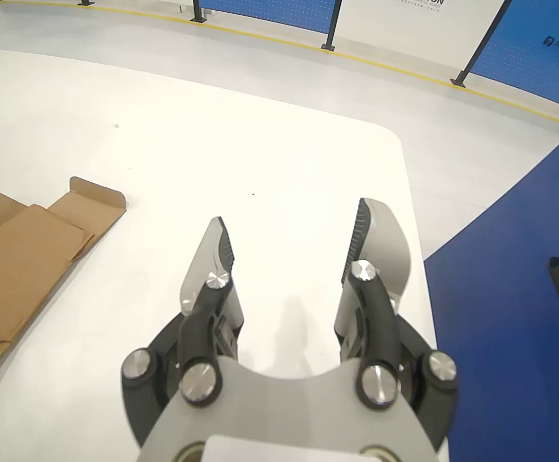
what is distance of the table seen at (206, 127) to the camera 40 cm
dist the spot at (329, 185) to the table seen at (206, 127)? 22 cm
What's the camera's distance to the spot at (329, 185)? 35 cm
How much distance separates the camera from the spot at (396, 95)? 212 cm
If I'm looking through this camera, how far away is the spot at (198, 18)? 268 cm
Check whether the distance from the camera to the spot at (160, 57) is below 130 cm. no
